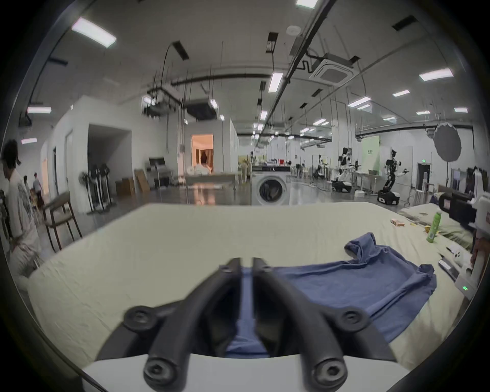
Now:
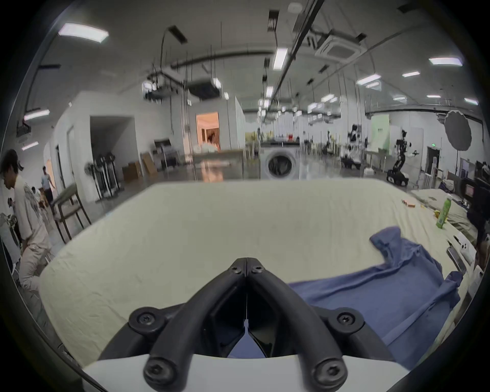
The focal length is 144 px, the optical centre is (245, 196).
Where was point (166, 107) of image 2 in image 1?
[163, 124]
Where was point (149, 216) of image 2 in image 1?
[140, 235]
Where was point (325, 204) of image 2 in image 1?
[310, 229]
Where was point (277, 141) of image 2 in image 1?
[269, 165]
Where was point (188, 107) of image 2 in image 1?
[184, 127]
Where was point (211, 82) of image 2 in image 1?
[208, 102]
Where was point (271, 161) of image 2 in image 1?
[262, 186]
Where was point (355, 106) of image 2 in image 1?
[346, 129]
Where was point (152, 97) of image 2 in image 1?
[150, 113]
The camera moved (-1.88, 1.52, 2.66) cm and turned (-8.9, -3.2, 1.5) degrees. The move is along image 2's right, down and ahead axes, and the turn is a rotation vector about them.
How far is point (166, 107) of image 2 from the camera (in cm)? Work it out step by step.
In image 1: (163, 124)
Lens distortion: too large to triangulate
Depth ≈ 515.9 cm
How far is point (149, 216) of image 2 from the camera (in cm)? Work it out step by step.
In image 1: (140, 235)
Lens distortion: too large to triangulate
Depth ≈ 55.2 cm
